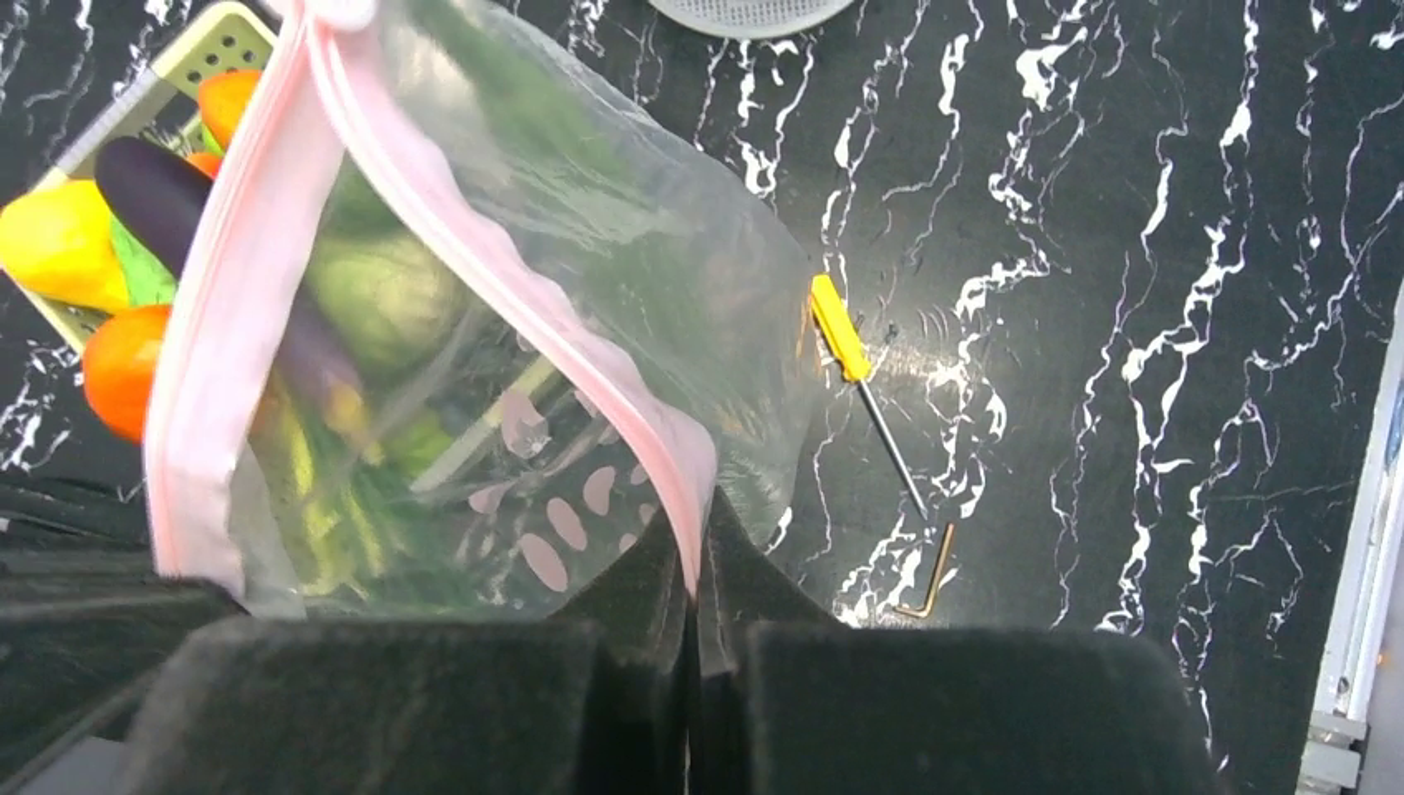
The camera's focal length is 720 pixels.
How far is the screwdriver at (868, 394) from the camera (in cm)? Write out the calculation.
Physical size ≈ 16.5 cm
Opposite edges: (814, 278), (927, 520)
Apparent size = √((927 − 814)² + (520 − 278)²) = 267 px
Depth = focal length × physical size / apparent size = 720 × 16.5 / 267 = 44.5 cm
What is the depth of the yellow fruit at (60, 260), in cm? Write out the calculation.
Physical size ≈ 6.0 cm
Opposite edges: (46, 191), (69, 301)
Apparent size = √((69 − 46)² + (301 − 191)²) = 112 px
Depth = focal length × physical size / apparent size = 720 × 6.0 / 112 = 38.6 cm
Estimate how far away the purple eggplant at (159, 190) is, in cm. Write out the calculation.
Physical size ≈ 4.3 cm
Opposite edges: (125, 226), (186, 163)
Apparent size = √((186 − 125)² + (226 − 163)²) = 88 px
Depth = focal length × physical size / apparent size = 720 × 4.3 / 88 = 35.2 cm
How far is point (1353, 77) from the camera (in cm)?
43.5
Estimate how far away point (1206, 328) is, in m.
0.436
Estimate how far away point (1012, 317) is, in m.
0.446
